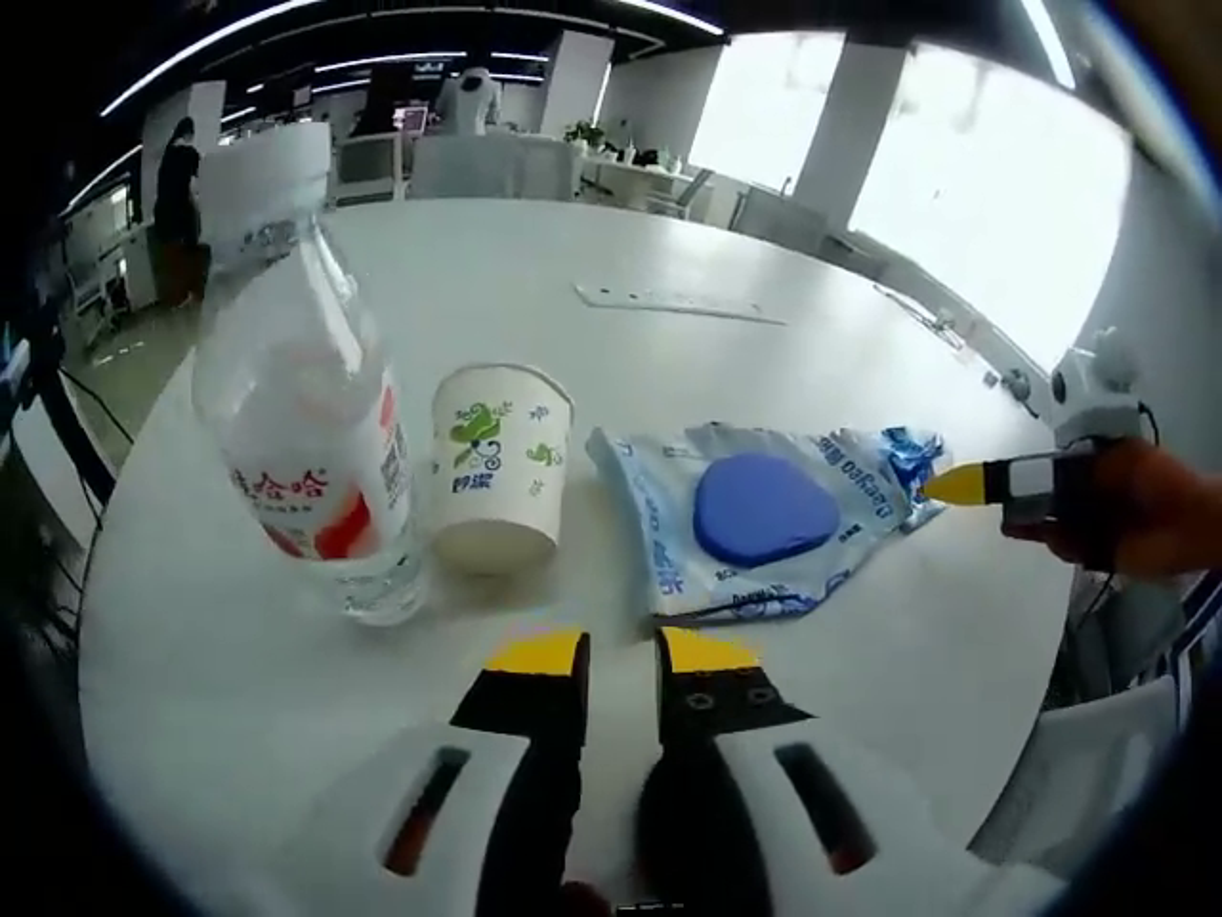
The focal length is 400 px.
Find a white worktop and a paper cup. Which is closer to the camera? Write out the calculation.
White worktop: at (764, 363), depth ≈ 39.4 cm
Paper cup: at (501, 469), depth ≈ 14.9 cm
Depths: 14.9 < 39.4
Closer to the camera: paper cup
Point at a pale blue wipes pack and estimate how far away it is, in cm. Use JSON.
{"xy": [755, 516], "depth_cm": 21.9}
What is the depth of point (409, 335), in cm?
29.5
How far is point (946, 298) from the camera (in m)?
1.75
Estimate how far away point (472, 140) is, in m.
0.72
